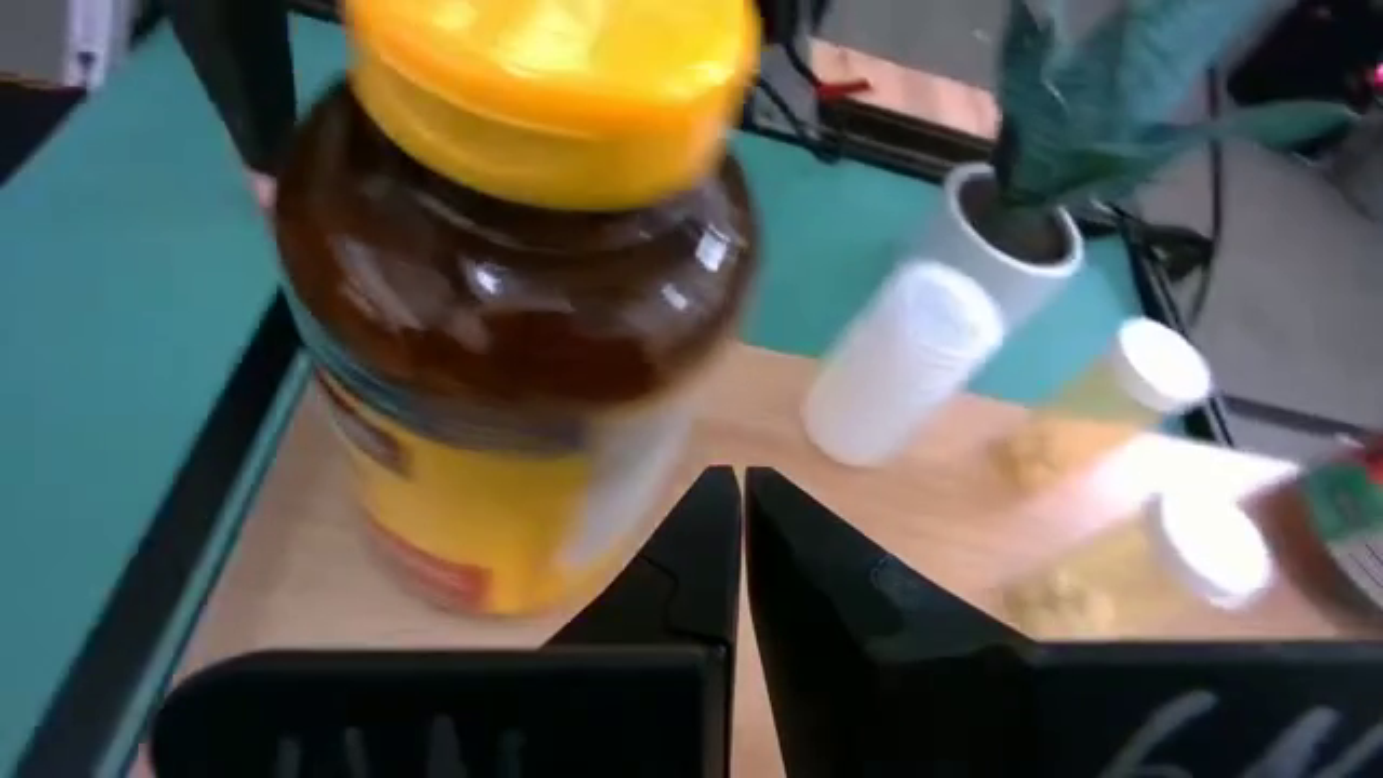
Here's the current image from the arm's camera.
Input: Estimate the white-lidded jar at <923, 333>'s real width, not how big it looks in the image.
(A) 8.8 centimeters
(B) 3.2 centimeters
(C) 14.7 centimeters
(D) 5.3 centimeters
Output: B
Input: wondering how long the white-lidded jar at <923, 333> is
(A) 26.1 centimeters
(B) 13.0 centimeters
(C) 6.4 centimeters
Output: C
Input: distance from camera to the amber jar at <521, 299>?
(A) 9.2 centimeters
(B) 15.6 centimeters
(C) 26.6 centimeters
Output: A
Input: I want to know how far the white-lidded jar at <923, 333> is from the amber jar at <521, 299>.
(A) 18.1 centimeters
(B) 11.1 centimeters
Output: B
